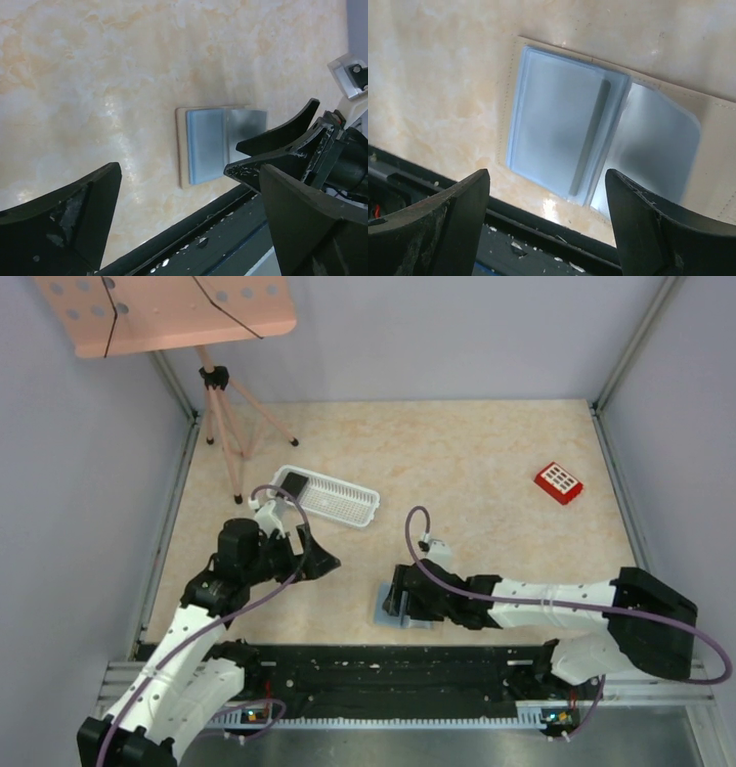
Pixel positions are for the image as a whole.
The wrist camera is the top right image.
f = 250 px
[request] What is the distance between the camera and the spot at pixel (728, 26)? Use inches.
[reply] 4.5in
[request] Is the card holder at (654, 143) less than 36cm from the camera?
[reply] yes
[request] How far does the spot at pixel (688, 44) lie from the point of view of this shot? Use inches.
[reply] 4.9in
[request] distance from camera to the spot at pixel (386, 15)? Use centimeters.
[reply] 22.8cm
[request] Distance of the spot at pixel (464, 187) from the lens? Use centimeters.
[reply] 10.8cm
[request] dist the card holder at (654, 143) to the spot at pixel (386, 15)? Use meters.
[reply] 0.257m
